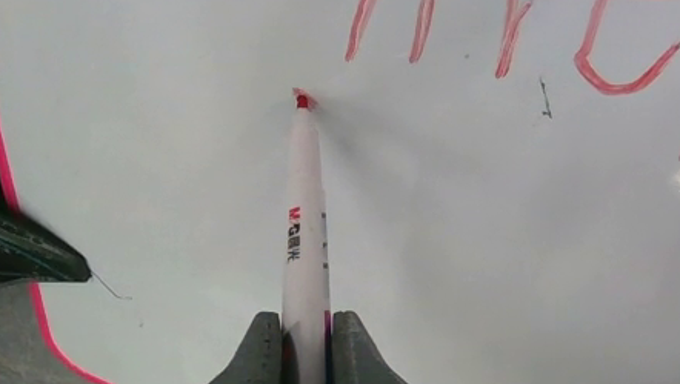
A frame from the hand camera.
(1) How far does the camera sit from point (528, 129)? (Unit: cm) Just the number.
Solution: 16.8
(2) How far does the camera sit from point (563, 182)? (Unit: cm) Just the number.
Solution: 17.4
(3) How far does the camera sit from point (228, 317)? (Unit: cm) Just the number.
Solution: 25.8
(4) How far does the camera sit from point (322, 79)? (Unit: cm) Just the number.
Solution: 18.0
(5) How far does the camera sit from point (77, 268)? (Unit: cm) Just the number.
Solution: 26.8
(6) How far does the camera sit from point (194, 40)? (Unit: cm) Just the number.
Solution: 18.6
